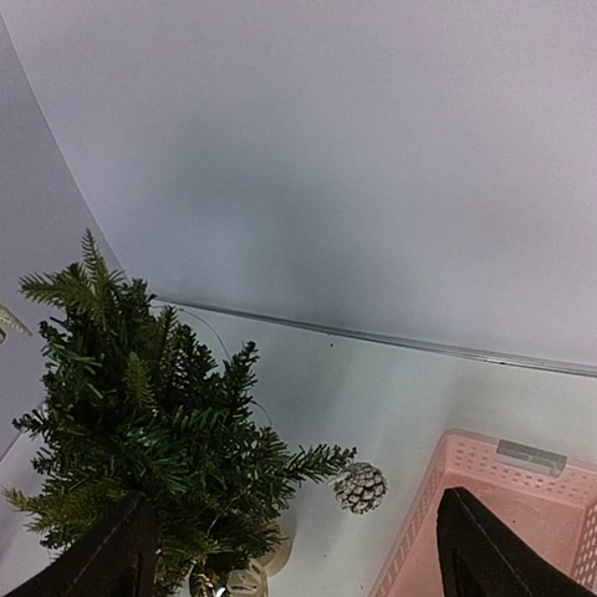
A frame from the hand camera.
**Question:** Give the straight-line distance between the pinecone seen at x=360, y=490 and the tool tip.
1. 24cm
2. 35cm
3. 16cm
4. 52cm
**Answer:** 1

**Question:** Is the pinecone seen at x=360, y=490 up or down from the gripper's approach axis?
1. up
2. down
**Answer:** 2

